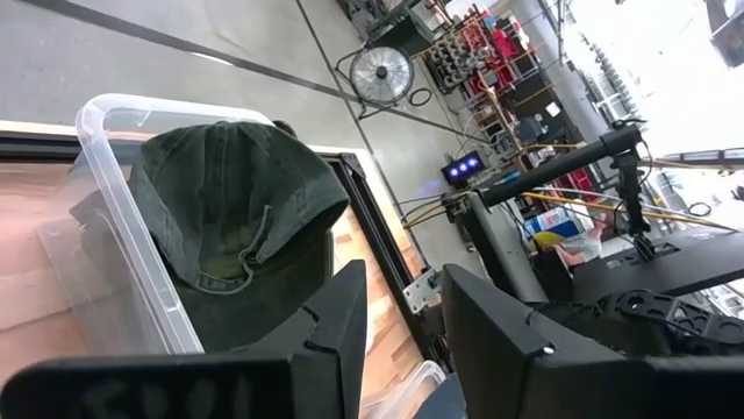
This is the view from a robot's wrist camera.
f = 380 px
On which side, left or right, of the fingers is the green cap located at (233, 199)? -> left
